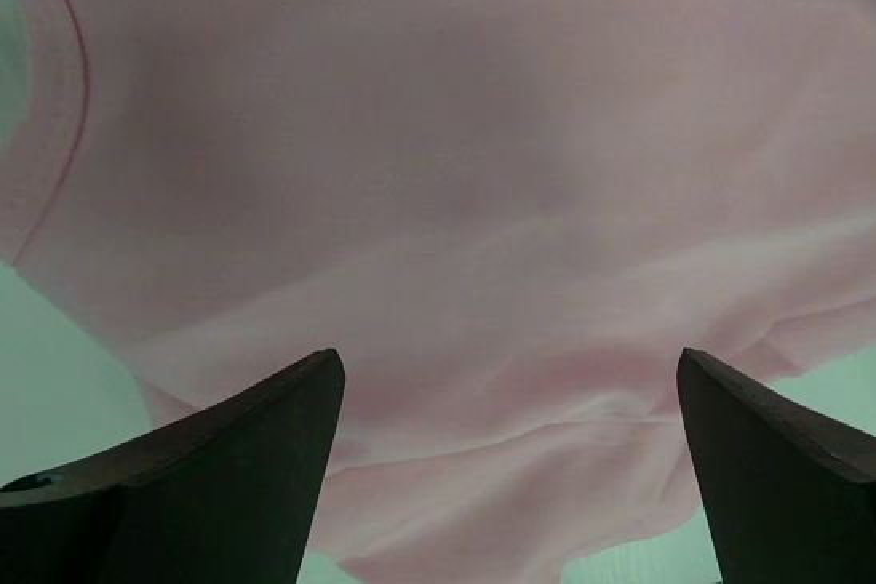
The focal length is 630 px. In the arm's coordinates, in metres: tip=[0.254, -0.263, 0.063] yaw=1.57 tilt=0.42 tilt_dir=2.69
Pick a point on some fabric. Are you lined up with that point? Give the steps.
Fabric: at (505, 149)
Where the gripper would land: (480, 271)
Gap right in the image: about 0.008 m
Gap up in the image: about 0.037 m
Image right, in the arm's axes = (cos(yaw), sin(yaw)) = (cos(1.57), sin(1.57)) = (0.001, 1.000)
Image up, in the arm's axes = (-sin(yaw), cos(yaw)) = (-1.000, 0.001)
Move = gap right * image right + gap up * image up = 0.008 * (0.001, 1.000) + 0.037 * (-1.000, 0.001) = (-0.037, 0.008) m
Target = tip + move = (0.254, -0.263) + (-0.037, 0.008) = (0.217, -0.255) m
Distance to move = sqrt((-0.037)^2 + 0.008^2) = 0.038 m
Lined up (within 0.02 m)? 0.038 >= 0.02, so no
